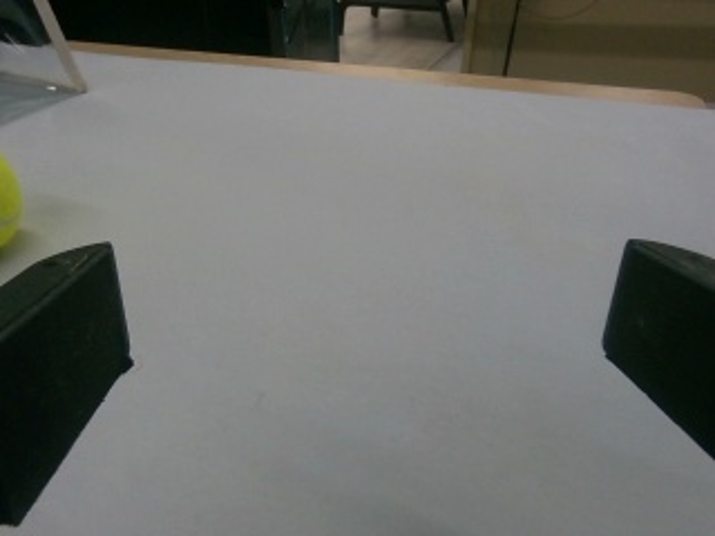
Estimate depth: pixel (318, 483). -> roughly 14.2 centimetres
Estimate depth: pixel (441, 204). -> roughly 26.3 centimetres
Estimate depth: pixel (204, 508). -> roughly 13.6 centimetres
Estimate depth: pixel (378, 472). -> roughly 14.4 centimetres
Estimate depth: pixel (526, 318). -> roughly 19.3 centimetres
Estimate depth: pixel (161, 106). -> roughly 40.0 centimetres
